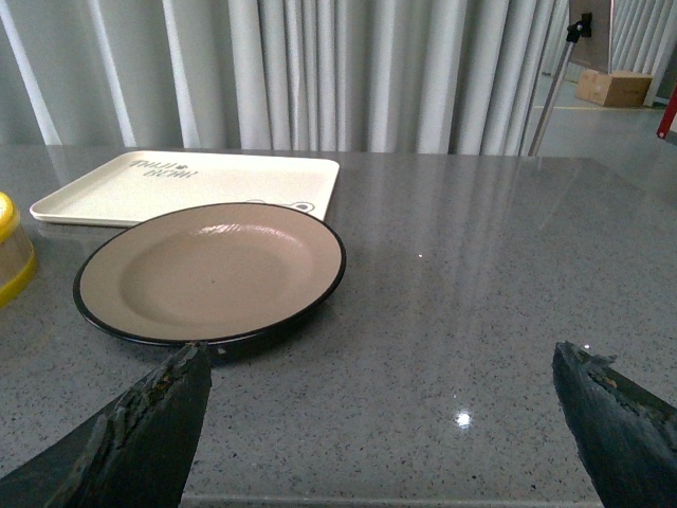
Could you tell me how far to the left or right the plate at pixel [215, 274] is from the fingers? Use cm. A rough figure will do.
Answer: Left: 13 cm
How far is the plate at pixel [215, 274] beyond where the jaws currently end, along the gripper axis? Use cm. A rough figure will do.
Answer: 26 cm
